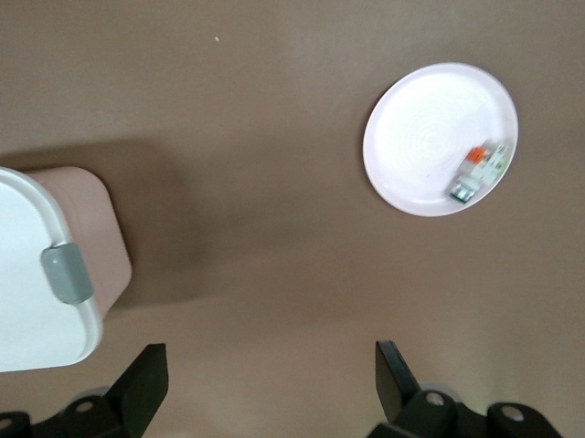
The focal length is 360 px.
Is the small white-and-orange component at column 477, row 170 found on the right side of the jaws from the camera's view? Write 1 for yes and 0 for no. 1
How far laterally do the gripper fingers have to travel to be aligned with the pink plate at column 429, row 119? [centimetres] 18.1 cm to the right
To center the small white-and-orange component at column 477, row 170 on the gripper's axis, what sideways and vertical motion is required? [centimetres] 23.3 cm to the right, 9.0 cm up
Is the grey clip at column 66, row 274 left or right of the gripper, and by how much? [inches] 8.7 in to the left
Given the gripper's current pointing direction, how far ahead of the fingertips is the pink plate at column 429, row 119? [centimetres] 29.2 cm
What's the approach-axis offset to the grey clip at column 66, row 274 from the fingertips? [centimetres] 19.6 cm
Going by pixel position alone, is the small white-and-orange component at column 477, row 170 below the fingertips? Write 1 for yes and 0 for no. 0
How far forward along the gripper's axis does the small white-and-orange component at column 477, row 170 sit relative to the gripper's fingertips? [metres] 0.268 m
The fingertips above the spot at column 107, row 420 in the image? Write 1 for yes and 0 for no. 1
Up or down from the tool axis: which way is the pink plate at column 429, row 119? up
